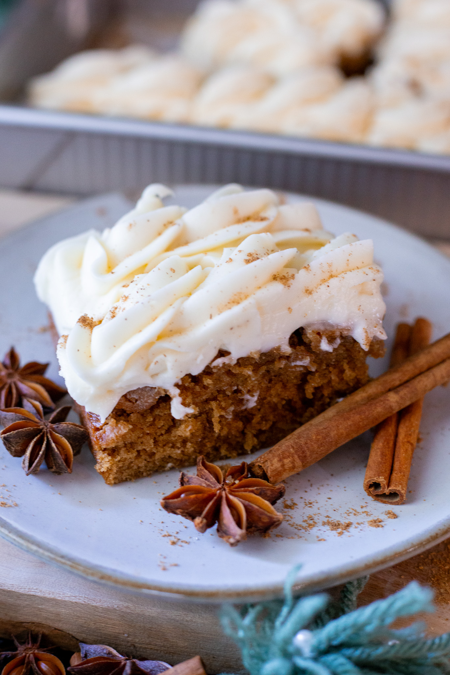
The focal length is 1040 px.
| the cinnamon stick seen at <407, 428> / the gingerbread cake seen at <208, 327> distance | 5.8 centimetres |
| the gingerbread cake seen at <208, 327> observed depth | 24.4 centimetres |
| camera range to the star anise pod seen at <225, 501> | 23.5 centimetres |
